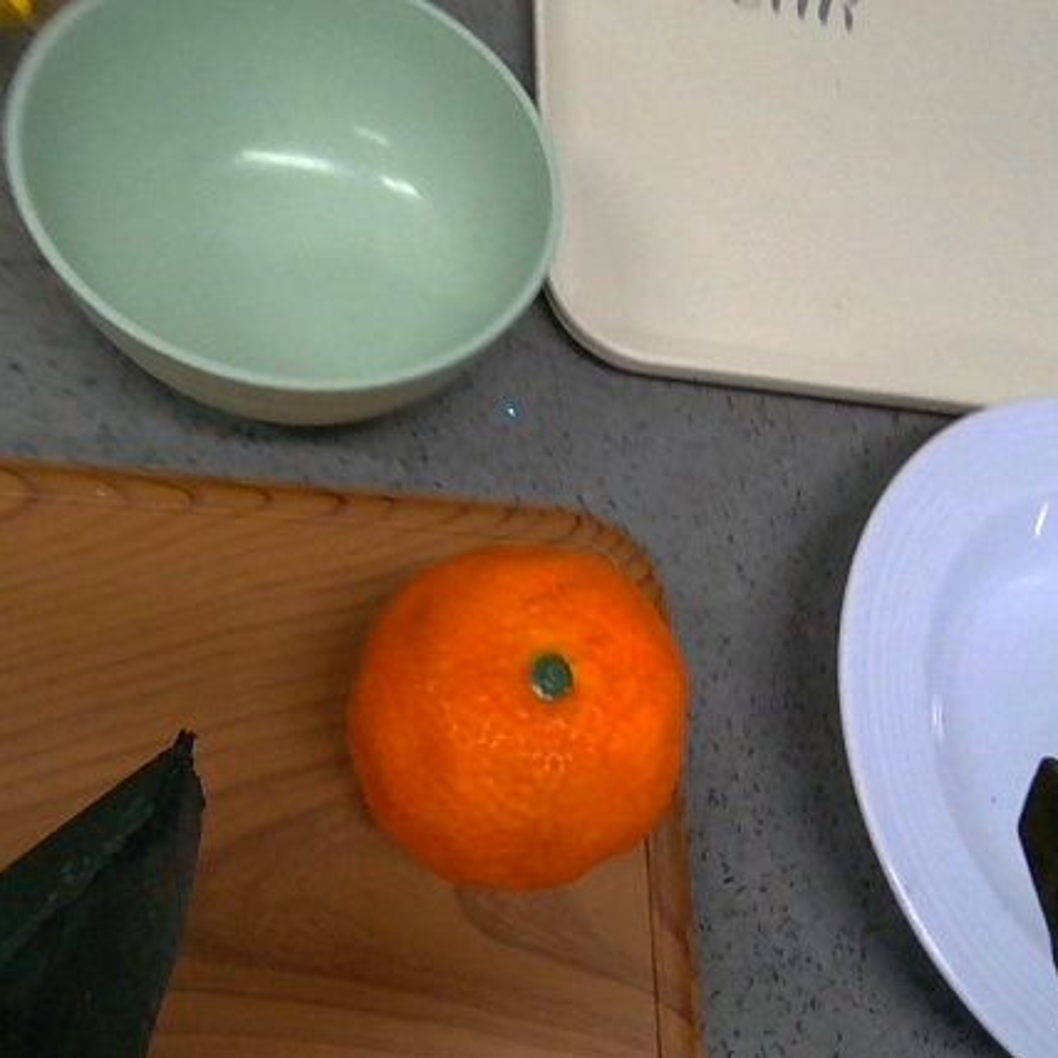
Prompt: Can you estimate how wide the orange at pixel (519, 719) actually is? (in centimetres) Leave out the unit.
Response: 6.8

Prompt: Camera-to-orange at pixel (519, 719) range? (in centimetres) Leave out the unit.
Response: 18.2

